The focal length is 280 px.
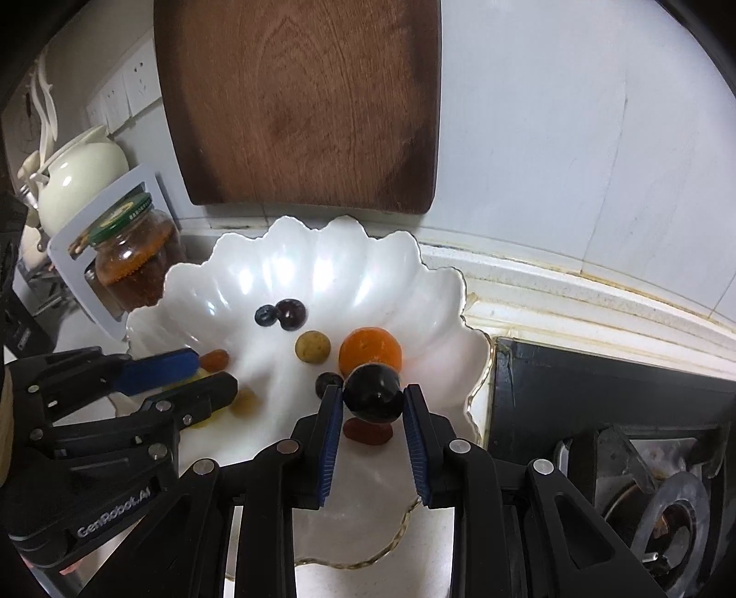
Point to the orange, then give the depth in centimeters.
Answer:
(370, 350), 18.9 centimeters

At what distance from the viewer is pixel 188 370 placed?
144 mm

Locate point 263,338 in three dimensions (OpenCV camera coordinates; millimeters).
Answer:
(-97, 19, 243)

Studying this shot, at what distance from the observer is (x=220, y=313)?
9.83 inches

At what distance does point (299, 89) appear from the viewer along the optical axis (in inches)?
5.95

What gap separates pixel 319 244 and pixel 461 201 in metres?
0.137

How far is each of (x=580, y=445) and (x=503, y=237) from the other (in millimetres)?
184

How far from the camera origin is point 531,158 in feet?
0.554

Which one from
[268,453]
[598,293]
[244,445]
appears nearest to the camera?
[268,453]

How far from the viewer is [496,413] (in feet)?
0.618

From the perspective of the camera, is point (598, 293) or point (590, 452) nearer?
point (590, 452)

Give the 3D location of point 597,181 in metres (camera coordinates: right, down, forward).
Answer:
(0.184, -0.110, 0.156)

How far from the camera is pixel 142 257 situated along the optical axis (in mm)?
192

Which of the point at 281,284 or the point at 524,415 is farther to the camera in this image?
the point at 281,284

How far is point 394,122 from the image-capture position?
15.5 centimetres

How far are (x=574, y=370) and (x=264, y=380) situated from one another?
0.267m

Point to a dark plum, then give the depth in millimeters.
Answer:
(374,392), 115 millimeters

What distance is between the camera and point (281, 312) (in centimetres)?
23.3

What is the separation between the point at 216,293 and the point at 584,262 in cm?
35.9
